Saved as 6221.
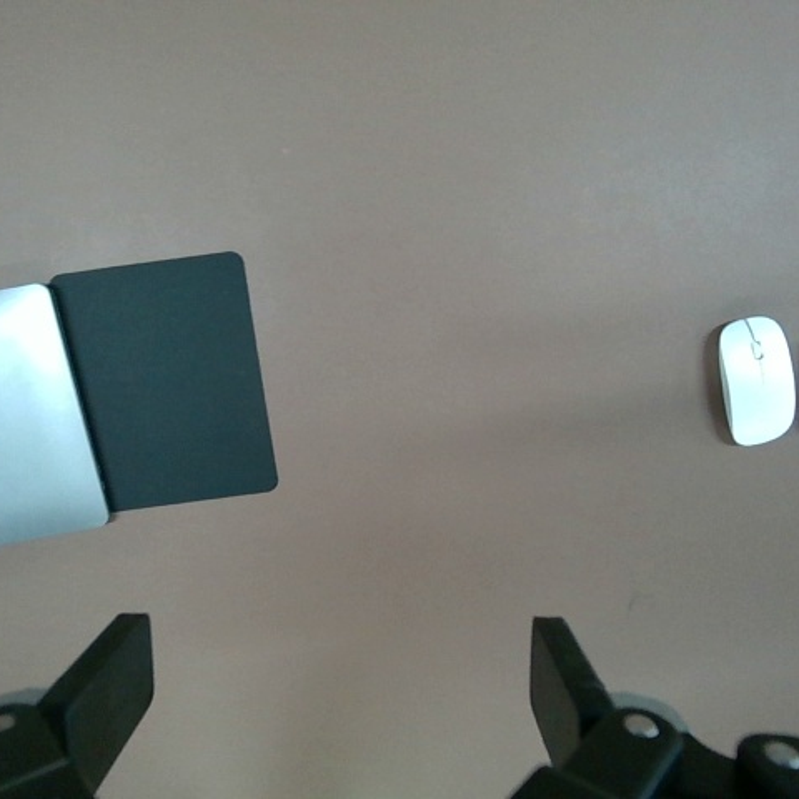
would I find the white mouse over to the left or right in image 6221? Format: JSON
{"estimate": "right"}
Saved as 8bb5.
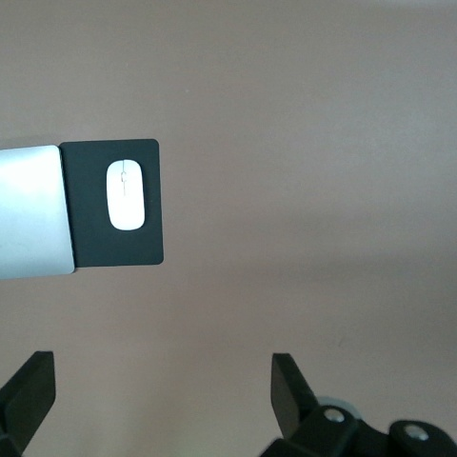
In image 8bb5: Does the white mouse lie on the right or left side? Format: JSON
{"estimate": "left"}
